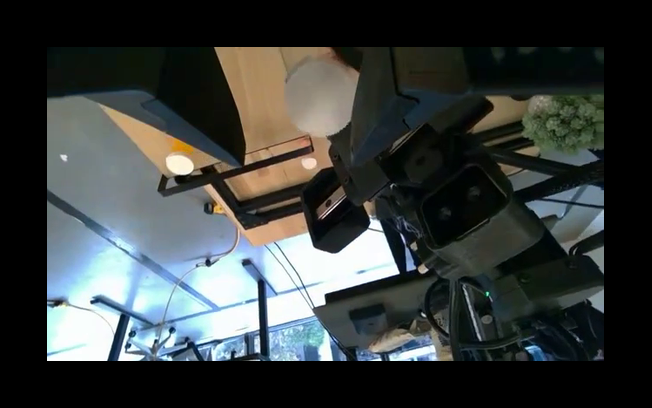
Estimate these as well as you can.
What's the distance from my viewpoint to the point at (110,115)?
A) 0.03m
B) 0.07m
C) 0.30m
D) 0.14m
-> C)
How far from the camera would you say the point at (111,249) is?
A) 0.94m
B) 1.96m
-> B)
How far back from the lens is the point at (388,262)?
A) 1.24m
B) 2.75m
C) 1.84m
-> B)
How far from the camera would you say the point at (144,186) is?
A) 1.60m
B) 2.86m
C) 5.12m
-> A)
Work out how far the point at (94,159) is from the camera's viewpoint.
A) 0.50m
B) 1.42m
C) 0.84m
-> B)
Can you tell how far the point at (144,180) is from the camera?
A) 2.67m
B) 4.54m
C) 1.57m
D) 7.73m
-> C)
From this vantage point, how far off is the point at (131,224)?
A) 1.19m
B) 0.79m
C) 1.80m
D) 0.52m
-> C)
